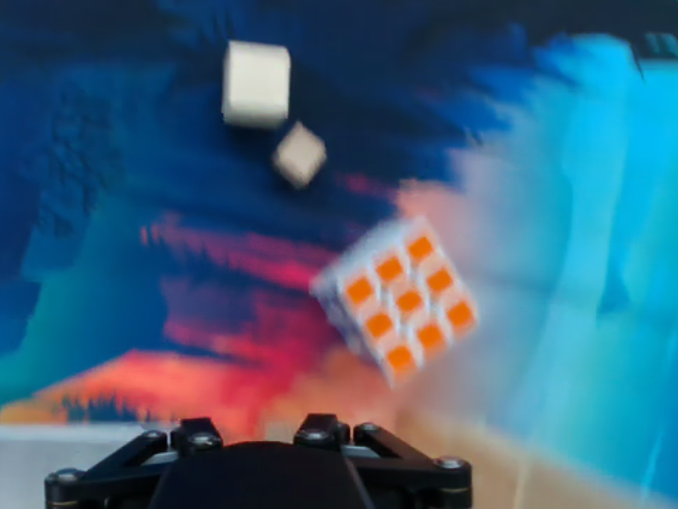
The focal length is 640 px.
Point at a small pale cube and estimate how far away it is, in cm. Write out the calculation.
Pixel: (259, 62)
Endpoints: (254, 126), (259, 44)
Apparent size = √((259 − 254)² + (126 − 44)²) = 82 px
Physical size ≈ 4.3 cm
Distance = focal length × physical size ÷ apparent size = 640 × 4.3 ÷ 82 = 33.6 cm
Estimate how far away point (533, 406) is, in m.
0.383
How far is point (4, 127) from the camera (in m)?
0.333
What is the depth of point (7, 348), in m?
0.331
